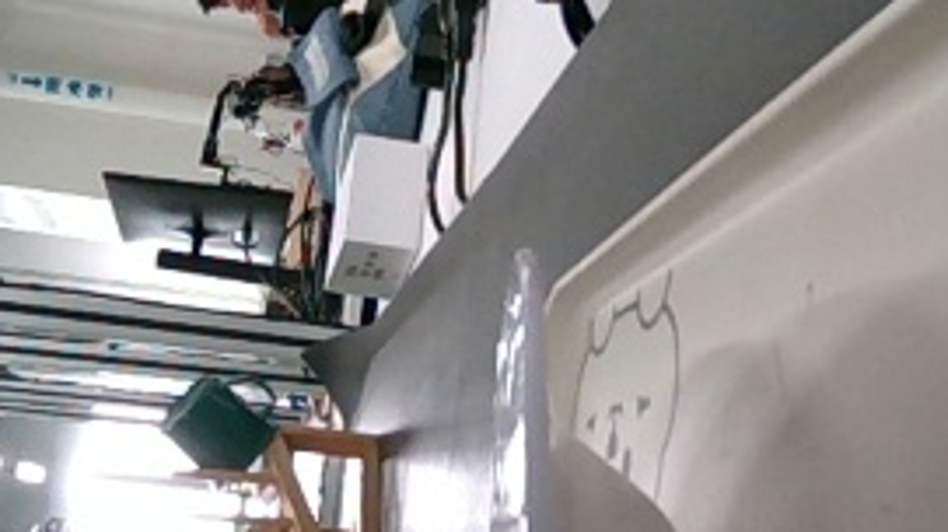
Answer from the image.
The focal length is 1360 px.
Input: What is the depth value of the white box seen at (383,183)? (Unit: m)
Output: 1.12 metres.
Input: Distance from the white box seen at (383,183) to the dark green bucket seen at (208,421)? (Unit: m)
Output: 0.24 metres.
